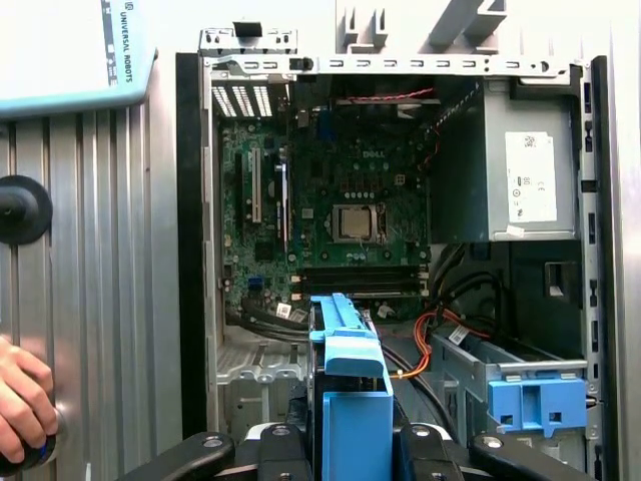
What's the range from the camera to the point at (353, 127)?
[a] 255 millimetres
[b] 811 millimetres
[c] 455 millimetres
c
The point at (51, 157) and the point at (342, 435): which one is nearer to the camera?
[a] the point at (51, 157)
[b] the point at (342, 435)
b
The point at (554, 269) is less than 700 millimetres from camera, true?
[a] No
[b] Yes
b
How far is it from the point at (353, 127) over to the point at (342, 435)?
[a] 803 millimetres
[b] 393 millimetres
b
Which is the closer of the two, the point at (459, 188) or the point at (314, 63)?
[a] the point at (314, 63)
[b] the point at (459, 188)
a
